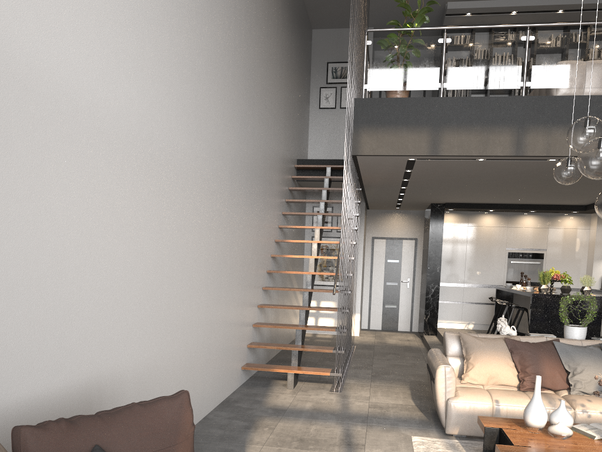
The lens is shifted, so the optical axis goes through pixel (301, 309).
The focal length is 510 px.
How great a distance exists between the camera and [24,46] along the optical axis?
2.22 metres

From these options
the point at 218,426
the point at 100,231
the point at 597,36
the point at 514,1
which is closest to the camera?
the point at 100,231

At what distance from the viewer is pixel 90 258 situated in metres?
2.79

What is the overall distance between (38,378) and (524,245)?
9.42 meters

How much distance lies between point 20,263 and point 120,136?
114 centimetres

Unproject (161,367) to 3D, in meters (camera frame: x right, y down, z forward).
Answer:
(-1.03, 0.42, 3.79)

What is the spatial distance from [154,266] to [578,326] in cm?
429

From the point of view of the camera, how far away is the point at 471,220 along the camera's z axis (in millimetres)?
9990

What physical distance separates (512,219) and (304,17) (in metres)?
5.30

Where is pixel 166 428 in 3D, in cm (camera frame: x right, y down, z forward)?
(-56, 49, 213)

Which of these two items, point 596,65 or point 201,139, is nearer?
point 201,139

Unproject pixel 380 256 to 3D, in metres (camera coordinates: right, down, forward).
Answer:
(1.74, -1.18, 11.35)

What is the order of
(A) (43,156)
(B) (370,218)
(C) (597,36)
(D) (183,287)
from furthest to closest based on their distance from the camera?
(B) (370,218) → (C) (597,36) → (D) (183,287) → (A) (43,156)

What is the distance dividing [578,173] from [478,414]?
206 centimetres

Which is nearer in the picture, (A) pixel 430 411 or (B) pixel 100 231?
(B) pixel 100 231

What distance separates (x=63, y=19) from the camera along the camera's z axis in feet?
8.09

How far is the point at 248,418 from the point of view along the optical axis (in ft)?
15.8

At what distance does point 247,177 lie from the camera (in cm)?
586

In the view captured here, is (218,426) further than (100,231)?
Yes

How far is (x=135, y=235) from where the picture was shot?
329cm

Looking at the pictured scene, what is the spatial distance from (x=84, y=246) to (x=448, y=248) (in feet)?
27.7

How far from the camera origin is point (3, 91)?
2.11 meters

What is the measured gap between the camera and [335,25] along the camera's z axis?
9812mm
